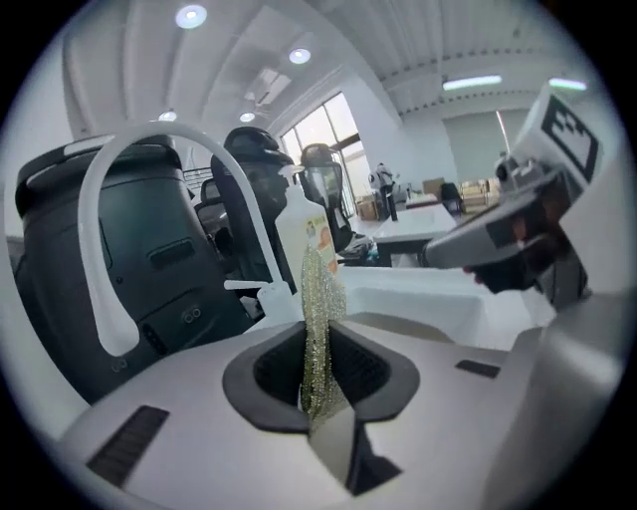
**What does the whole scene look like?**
A gripper with a black-edged opening holds something glittery and gold-green in front of a white basin with a curved white faucet. A pump bottle stands behind it, and dark chairs and a white table are further back. The room is bright, with a large window and ceiling lights.

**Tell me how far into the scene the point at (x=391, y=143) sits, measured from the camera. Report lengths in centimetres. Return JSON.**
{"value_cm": 339.8}

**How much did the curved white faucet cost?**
The photo doesn't show the faucet's price, so I can't tell.

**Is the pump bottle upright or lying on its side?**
Upright

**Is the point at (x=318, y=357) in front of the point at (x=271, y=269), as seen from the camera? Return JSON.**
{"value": true}

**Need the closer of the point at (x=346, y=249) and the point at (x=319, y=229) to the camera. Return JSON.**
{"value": "point at (x=319, y=229)"}

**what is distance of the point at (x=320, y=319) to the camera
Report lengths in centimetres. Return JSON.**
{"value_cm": 10.4}

